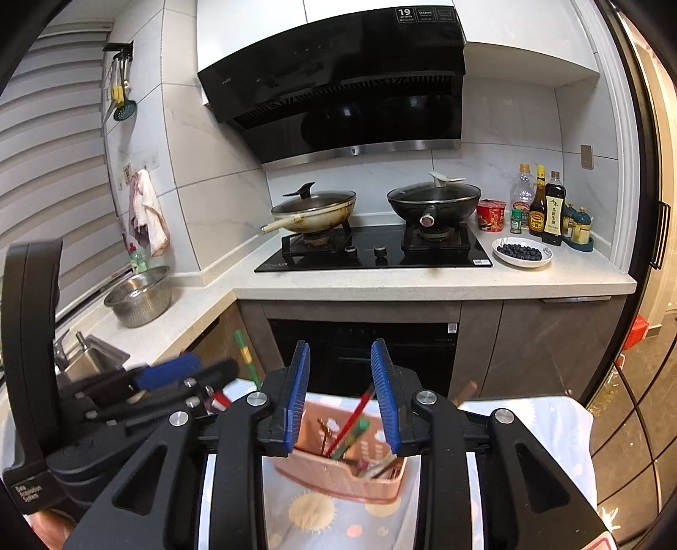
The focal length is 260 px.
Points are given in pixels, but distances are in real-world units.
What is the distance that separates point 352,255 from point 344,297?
0.164m

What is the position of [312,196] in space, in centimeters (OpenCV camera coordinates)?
(-10.0, -31.1, 89.6)

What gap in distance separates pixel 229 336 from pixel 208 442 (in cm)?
79.3

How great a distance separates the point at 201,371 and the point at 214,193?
91.3cm

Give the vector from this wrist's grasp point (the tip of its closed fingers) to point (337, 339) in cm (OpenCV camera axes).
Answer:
(-1.0, 13.3, 66.5)

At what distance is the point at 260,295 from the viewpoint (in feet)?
2.521

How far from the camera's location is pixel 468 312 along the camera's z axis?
2.074ft

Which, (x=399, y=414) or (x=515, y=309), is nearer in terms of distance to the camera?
(x=399, y=414)

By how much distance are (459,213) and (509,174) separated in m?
0.487

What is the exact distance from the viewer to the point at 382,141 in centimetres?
93.5

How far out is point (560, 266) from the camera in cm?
58.0

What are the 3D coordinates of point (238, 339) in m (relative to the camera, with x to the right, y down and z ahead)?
(-0.118, 0.064, 0.284)

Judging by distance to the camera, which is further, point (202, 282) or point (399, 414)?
point (202, 282)

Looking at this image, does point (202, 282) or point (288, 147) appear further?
point (288, 147)

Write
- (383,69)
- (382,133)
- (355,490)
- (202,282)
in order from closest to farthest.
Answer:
(355,490)
(383,69)
(202,282)
(382,133)

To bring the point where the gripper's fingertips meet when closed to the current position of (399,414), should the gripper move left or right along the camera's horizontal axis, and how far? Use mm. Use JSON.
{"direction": "right", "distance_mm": 18}

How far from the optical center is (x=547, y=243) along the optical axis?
2.377 feet

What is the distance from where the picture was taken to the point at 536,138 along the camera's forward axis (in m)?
0.768

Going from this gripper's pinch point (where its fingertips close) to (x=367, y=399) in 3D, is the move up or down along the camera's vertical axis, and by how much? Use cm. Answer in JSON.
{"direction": "down", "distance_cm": 7.2}

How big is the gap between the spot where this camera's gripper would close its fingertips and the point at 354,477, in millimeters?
174

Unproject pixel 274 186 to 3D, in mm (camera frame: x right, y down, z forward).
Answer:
(-325, -485, 1213)

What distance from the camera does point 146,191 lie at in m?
0.682

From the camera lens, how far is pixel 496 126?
2.670ft

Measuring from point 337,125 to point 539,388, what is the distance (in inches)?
48.95

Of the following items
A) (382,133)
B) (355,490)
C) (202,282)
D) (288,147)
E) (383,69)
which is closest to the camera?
(355,490)

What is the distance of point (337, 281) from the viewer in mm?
712

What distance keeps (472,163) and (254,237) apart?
1010mm
